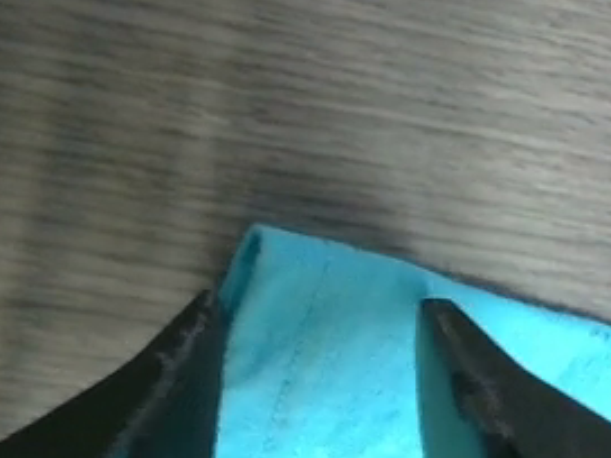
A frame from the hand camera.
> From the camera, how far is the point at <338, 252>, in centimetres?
15.1 centimetres or so.
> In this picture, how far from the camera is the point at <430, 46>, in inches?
About 5.6 inches from the camera.
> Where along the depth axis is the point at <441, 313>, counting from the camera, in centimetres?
Somewhere near 13.3 centimetres.
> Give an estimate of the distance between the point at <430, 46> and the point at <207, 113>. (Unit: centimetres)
I get 3.8 centimetres.
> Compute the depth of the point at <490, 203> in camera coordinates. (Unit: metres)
Around 0.153 metres.
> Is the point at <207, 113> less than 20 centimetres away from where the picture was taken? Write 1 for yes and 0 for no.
1
